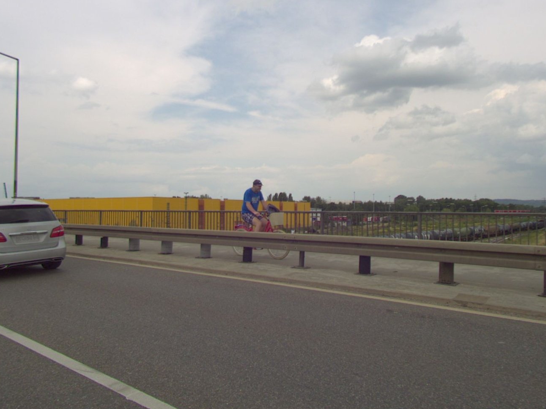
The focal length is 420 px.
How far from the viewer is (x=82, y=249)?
26.0ft

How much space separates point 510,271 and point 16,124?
22203 mm

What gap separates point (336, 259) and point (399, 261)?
1264mm

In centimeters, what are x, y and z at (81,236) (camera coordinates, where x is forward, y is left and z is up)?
(788, 361, -59)

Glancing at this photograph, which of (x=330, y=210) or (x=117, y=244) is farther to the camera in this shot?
(x=117, y=244)

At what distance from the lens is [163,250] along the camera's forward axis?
35.6 feet

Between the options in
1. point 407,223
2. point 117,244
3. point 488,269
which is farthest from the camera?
point 117,244

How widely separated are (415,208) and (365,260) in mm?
1760

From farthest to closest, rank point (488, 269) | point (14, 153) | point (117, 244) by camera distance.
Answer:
point (14, 153)
point (117, 244)
point (488, 269)

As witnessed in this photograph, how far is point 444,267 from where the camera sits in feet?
25.1

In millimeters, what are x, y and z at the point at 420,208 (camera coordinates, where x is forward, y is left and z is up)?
(9350, -3227, -92)

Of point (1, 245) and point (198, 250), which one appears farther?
point (198, 250)

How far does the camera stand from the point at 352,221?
33.8 ft

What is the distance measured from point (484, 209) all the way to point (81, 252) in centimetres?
785

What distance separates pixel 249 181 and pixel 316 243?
2.96 m

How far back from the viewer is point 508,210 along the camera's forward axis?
8.27 metres

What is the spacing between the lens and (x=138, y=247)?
36.6 feet

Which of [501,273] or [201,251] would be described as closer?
[501,273]

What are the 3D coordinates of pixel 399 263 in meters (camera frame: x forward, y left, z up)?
(8.21, -2.43, -1.10)

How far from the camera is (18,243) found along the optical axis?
7055mm

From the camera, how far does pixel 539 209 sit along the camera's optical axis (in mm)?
8008

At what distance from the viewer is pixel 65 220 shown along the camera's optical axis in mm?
7637

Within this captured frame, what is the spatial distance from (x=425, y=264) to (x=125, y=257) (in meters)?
6.71
